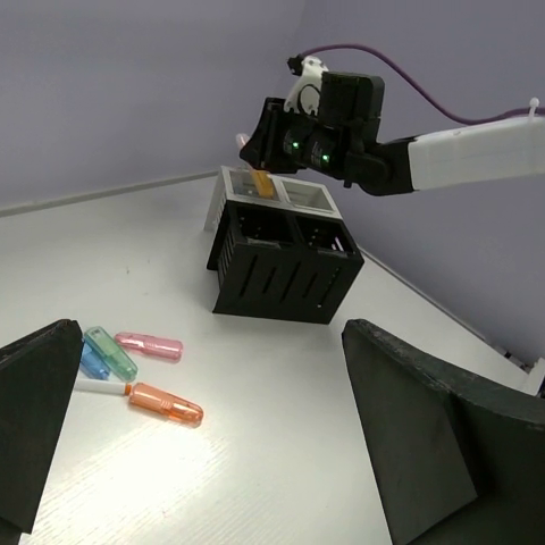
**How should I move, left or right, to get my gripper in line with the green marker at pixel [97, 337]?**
Left

